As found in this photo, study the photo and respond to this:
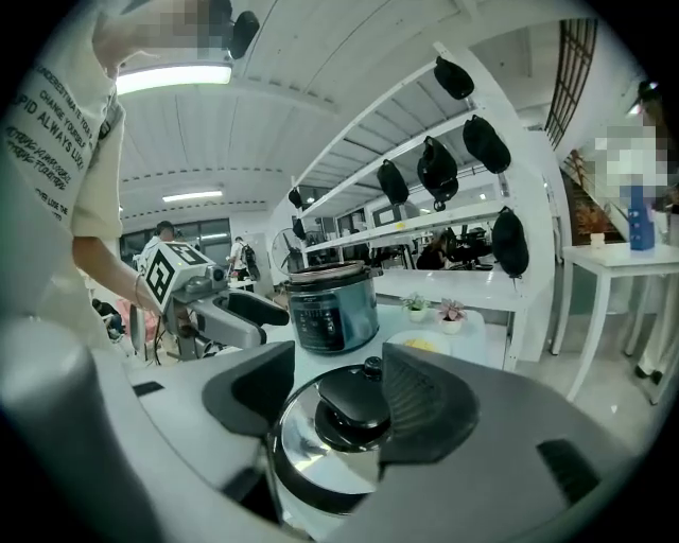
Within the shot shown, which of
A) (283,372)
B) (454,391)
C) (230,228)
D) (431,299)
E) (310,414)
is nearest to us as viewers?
(454,391)

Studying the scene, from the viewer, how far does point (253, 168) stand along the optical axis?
8.987 feet

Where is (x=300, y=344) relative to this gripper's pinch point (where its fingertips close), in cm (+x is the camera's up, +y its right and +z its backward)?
(-14.0, -8.1, -26.5)

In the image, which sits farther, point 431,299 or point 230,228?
point 230,228

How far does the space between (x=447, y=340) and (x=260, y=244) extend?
478.3 centimetres

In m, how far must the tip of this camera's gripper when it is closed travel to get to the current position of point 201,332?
0.153

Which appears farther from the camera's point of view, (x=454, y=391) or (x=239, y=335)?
(x=239, y=335)

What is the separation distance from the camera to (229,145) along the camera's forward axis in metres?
1.910

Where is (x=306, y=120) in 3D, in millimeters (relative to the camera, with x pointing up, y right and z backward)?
(2116, -433, -1820)

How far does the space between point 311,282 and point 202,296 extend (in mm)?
215

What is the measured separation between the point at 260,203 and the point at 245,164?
87.97 inches

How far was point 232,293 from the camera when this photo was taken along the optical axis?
22.0 centimetres

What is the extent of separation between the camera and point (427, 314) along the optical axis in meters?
0.490

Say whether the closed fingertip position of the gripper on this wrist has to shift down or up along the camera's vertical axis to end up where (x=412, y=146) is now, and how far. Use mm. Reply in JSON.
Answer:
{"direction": "up", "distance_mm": 693}

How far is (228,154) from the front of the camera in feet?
6.890

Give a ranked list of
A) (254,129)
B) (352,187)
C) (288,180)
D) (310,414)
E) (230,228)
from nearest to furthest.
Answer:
(310,414) < (352,187) < (254,129) < (288,180) < (230,228)

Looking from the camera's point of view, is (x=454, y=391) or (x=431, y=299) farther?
(x=431, y=299)

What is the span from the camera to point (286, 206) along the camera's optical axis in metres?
4.645

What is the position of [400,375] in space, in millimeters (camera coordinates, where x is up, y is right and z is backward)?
(-56, 33, -70)

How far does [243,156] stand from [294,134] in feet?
3.359

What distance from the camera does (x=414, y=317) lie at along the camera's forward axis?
46.8 cm

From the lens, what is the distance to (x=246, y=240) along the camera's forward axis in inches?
162.26

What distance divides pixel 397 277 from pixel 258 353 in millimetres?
1361

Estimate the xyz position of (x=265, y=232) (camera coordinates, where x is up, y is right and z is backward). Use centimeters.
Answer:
(106.3, -219.7, -472.8)

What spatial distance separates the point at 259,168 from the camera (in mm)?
2802

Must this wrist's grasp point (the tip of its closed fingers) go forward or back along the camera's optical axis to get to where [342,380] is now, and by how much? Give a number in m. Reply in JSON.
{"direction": "forward", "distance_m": 0.077}

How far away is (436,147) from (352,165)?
1.284 metres
